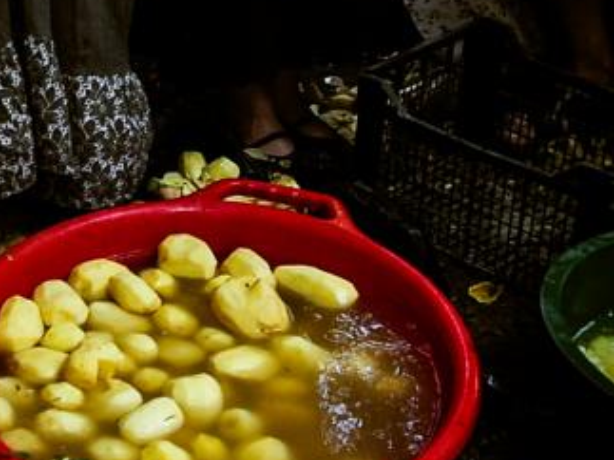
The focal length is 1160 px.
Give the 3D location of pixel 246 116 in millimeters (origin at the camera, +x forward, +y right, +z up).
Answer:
(2873, -150, 280)

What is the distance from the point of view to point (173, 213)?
6.95 ft

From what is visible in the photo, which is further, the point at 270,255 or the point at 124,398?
the point at 270,255

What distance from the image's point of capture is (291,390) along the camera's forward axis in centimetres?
188

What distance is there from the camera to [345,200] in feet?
8.79

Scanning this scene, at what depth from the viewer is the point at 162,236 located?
2128mm

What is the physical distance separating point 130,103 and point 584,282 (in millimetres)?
1023

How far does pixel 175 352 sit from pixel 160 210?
30 cm

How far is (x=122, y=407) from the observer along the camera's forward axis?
1.79 metres

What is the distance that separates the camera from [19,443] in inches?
66.0

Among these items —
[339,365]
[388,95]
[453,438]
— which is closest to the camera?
[453,438]

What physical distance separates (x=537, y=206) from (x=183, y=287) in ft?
3.03

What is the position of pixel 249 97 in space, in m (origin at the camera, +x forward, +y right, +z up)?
(2.86, -0.14, 0.33)

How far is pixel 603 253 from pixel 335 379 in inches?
22.9

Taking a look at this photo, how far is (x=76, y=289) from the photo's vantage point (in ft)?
6.52

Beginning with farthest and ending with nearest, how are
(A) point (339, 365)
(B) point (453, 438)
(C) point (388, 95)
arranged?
(C) point (388, 95) > (A) point (339, 365) > (B) point (453, 438)

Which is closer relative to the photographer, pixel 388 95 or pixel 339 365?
pixel 339 365

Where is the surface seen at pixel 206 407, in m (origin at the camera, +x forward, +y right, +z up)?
(1.81, -0.16, -0.28)

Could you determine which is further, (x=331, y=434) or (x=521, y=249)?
(x=521, y=249)

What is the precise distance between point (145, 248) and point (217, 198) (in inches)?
6.7

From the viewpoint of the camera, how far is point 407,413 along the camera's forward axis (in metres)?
1.85

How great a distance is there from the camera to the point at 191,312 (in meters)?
2.02

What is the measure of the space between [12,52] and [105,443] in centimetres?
94
